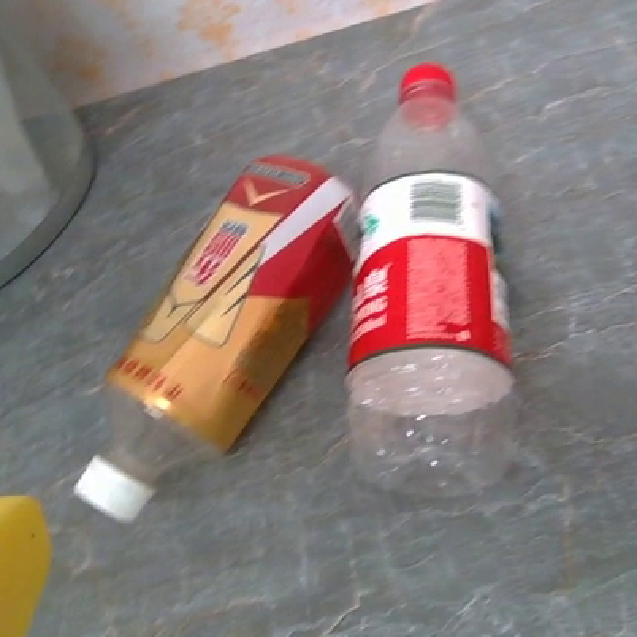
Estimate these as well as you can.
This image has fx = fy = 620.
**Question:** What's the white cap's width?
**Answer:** 2 centimeters

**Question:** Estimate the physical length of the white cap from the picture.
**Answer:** 3 centimeters

